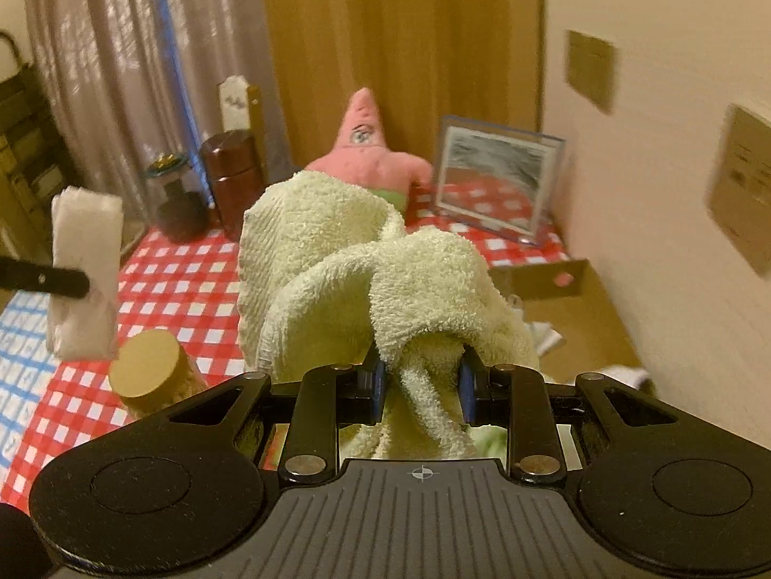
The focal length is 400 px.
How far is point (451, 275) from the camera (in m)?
0.118
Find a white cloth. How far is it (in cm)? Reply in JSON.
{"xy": [86, 218], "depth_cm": 20.5}
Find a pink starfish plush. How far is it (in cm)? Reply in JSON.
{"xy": [362, 160], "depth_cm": 65.1}
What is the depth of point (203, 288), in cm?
62.3
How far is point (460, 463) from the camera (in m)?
0.059
